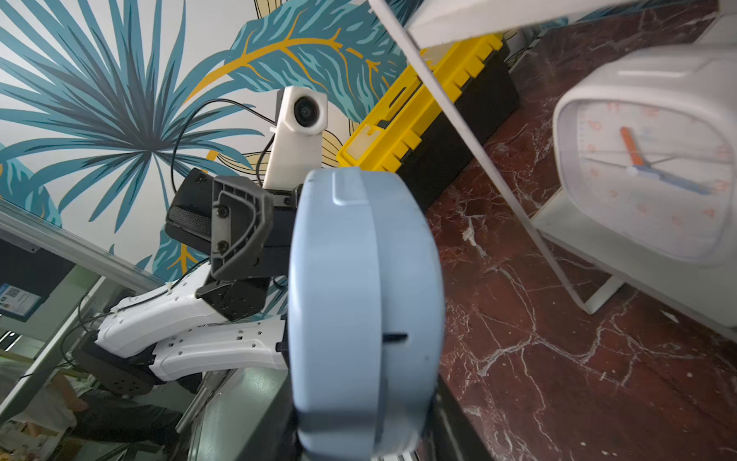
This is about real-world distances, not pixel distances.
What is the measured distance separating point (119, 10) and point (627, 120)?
0.682 meters

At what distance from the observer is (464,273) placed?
450mm

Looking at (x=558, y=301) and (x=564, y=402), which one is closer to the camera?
(x=564, y=402)

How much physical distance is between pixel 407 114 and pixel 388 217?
0.454m

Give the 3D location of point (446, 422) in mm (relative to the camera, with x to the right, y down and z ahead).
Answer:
(20, 45, 72)

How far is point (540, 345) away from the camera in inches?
13.00

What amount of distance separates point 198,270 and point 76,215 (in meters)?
0.418

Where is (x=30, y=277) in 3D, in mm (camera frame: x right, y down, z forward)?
(-772, 100, 616)

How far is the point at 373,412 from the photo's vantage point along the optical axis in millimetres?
71

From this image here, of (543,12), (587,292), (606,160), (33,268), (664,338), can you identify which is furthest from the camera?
(33,268)

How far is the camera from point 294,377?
0.072 meters

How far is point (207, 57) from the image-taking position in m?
0.503

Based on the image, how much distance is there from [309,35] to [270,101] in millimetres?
144

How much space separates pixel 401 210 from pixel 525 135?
530 millimetres

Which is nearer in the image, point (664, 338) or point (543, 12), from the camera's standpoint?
point (543, 12)

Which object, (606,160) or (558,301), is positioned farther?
(558,301)

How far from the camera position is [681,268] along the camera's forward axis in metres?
0.159

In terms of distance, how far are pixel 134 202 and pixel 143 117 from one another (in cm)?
16.7

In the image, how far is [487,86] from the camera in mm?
505

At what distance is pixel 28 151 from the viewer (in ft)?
1.565

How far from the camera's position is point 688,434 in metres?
0.232

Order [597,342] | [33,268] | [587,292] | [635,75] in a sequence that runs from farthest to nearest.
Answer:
[33,268]
[587,292]
[597,342]
[635,75]

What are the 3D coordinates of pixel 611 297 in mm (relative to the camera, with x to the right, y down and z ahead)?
(260, 67, 309)
